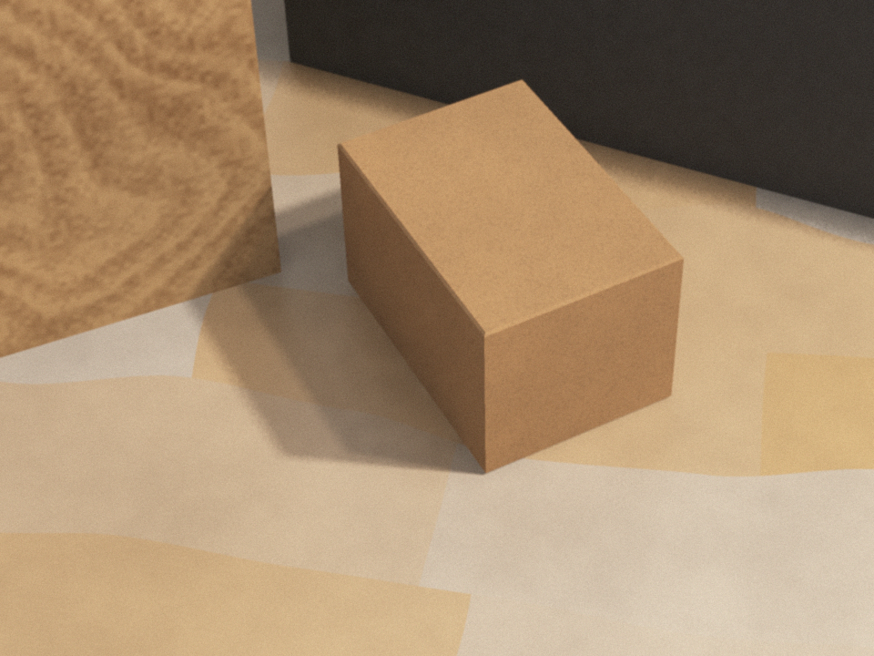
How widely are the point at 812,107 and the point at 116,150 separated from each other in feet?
0.722

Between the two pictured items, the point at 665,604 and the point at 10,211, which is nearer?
the point at 665,604

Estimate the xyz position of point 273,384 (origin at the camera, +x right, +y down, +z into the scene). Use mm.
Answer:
(-50, 17, 589)

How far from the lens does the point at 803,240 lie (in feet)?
2.063

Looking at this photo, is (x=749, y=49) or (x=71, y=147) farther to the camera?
(x=749, y=49)

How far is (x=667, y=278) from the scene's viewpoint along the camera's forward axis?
54.3cm

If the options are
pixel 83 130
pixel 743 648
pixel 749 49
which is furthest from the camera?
pixel 749 49

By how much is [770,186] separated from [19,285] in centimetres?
24.8

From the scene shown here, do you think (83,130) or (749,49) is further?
(749,49)

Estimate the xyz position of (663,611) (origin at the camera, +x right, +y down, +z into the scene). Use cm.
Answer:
(6.2, 7.7, 52.6)

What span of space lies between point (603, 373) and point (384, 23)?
0.176 metres

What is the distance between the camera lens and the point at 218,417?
1.904 ft

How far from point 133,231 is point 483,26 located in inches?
5.70

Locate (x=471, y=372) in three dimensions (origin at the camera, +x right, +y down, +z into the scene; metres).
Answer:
(0.010, 0.012, 0.541)

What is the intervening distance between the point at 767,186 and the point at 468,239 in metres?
0.143

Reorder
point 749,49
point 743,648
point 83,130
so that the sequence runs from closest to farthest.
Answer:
point 743,648
point 83,130
point 749,49

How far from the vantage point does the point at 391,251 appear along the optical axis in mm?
568

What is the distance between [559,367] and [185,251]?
131mm

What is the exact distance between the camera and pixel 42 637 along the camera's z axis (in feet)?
1.723

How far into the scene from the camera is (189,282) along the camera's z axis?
0.611 meters

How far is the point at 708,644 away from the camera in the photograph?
51.8 centimetres

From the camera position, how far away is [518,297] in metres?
0.530

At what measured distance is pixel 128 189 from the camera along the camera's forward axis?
0.576m
